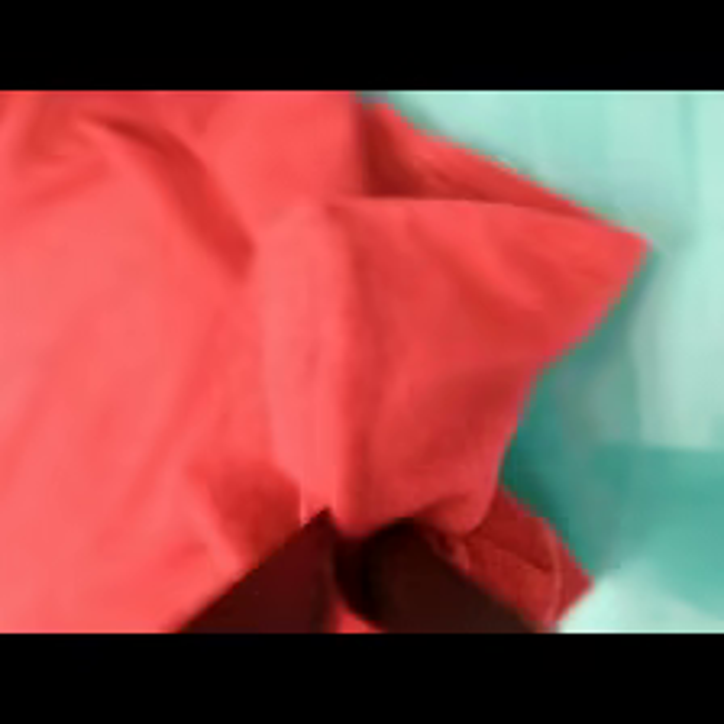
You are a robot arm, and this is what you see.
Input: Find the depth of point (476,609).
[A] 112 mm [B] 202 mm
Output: [A] 112 mm
